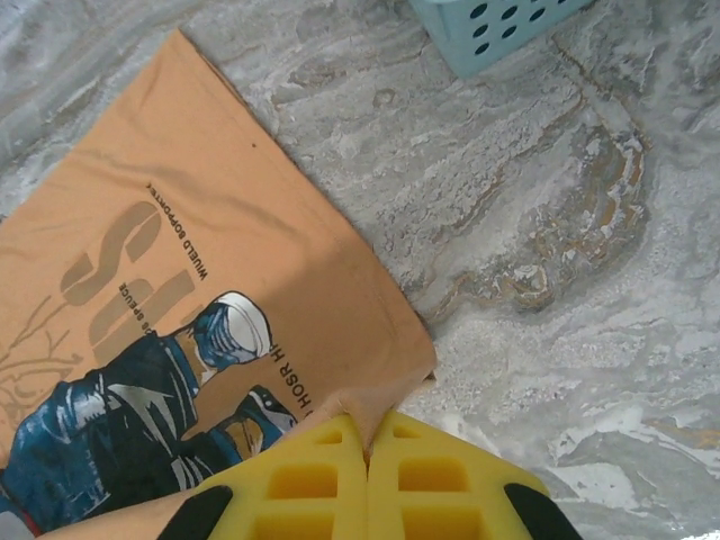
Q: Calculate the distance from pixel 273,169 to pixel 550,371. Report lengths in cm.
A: 20.2 cm
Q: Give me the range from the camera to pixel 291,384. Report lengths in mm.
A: 262 mm
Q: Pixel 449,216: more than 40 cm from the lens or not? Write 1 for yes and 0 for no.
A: 0
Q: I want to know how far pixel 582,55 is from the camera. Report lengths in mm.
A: 228 mm
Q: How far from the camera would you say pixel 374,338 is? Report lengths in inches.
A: 9.8 in
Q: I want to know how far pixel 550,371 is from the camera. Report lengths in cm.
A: 21.7 cm
